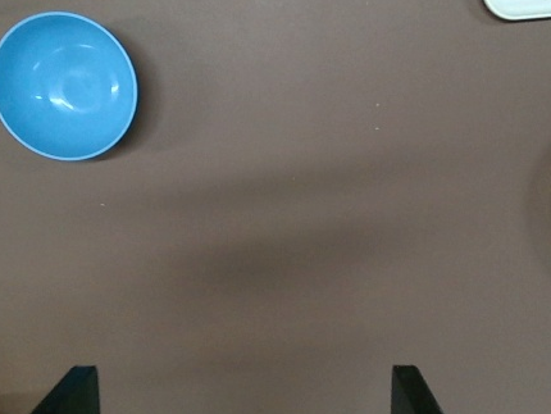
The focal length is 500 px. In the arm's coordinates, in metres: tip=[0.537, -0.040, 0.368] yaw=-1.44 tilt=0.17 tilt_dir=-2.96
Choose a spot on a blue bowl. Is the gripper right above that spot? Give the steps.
Blue bowl: at (62, 74)
Where the gripper would land: (264, 159)
Offset right in the image ≈ -0.200 m
Offset up in the image ≈ 0.093 m
Image right, in the arm's axes = (cos(yaw), sin(yaw)) = (cos(-1.44), sin(-1.44)) = (0.130, -0.991)
Image up, in the arm's axes = (-sin(yaw), cos(yaw)) = (0.991, 0.130)
Move = offset right × image right + offset up × image up = -0.200 × (0.130, -0.991) + 0.093 × (0.991, 0.130) = (0.066, 0.210) m
New position = tip + move = (0.537, -0.040) + (0.066, 0.210) = (0.603, 0.170) m
Length of the move = √(0.066² + 0.210²) = 0.220 m
Lined up (within 0.02 m)? 0.220 ≥ 0.02, so no
